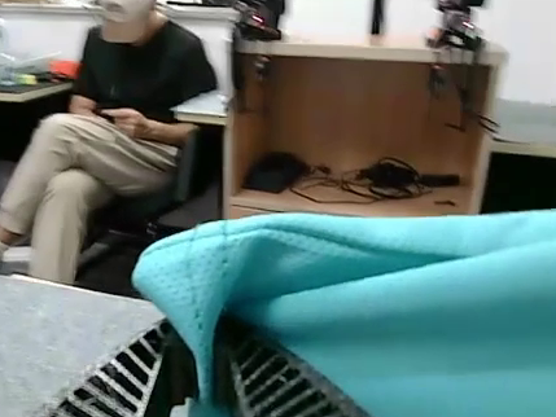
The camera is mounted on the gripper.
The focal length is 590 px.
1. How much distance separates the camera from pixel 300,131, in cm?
It's about 141.8 cm away.
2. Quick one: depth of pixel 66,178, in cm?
155.4 cm, roughly.
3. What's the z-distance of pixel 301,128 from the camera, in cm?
It's 141.5 cm away.
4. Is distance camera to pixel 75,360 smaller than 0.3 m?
nope
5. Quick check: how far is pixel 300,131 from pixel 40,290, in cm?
Roughly 85.2 cm in a straight line.
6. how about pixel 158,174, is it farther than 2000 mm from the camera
nope
